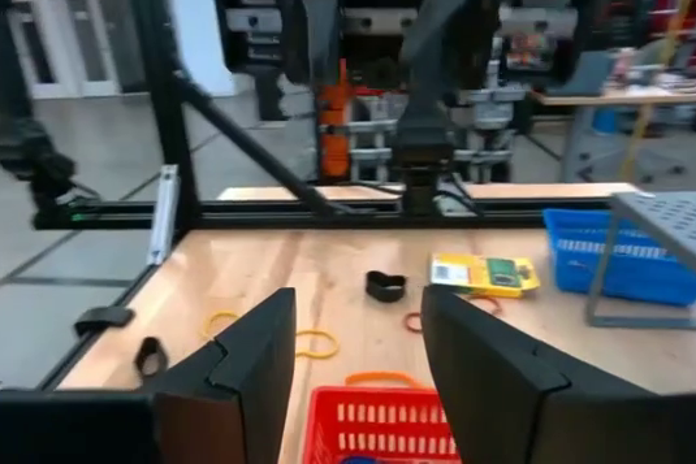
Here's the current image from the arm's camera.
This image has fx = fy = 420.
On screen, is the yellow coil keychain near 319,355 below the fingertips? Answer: Yes.
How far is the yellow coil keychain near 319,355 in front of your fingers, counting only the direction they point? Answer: It's 23.9 centimetres.
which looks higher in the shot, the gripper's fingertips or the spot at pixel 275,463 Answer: The gripper's fingertips are higher in the shot.
